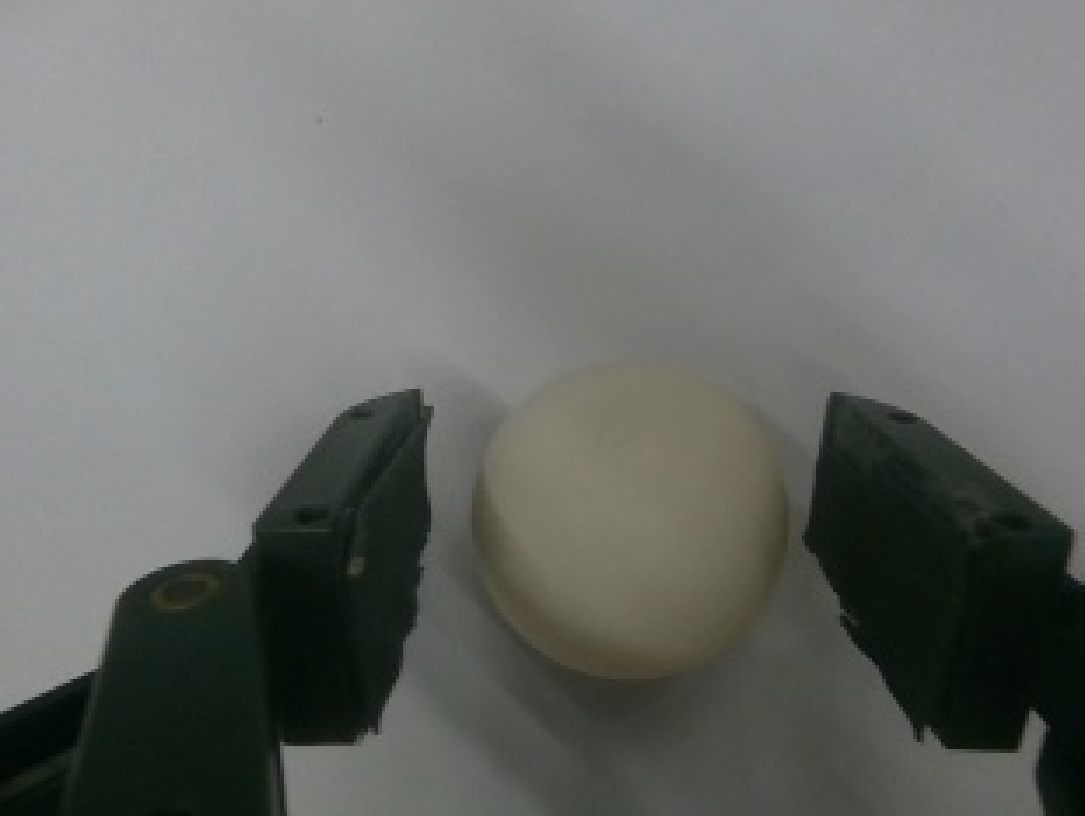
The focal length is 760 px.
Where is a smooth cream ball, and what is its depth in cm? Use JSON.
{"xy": [645, 464], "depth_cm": 9.2}
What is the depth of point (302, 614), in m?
0.067
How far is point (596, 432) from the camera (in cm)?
9.4
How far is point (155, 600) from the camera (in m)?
0.061
